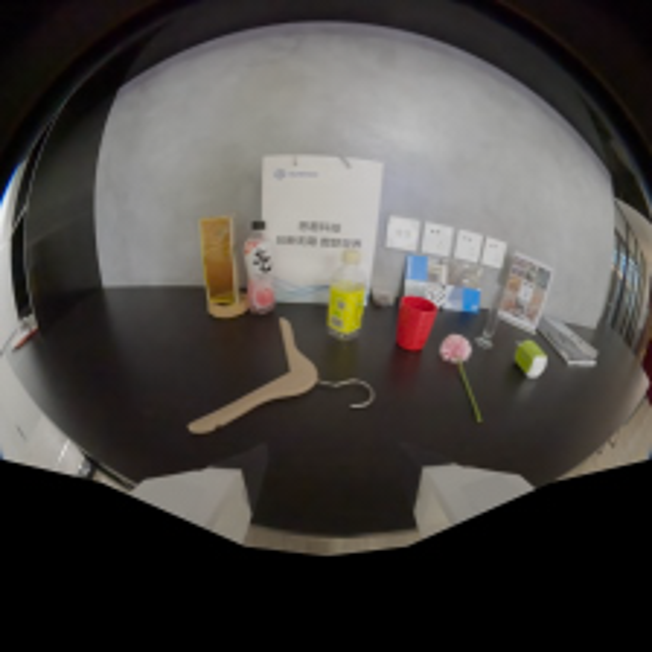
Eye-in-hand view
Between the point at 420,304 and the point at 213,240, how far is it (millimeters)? Approx. 450 millimetres.
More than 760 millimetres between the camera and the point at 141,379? Nope.
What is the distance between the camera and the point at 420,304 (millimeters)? Approx. 480 millimetres.
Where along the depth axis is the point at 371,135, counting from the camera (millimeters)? Approx. 490 millimetres.
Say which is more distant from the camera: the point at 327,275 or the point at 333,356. The point at 327,275.
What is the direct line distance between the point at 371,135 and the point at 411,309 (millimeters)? Approx. 454 millimetres.
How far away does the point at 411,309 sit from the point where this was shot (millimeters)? Approx. 435 millimetres.
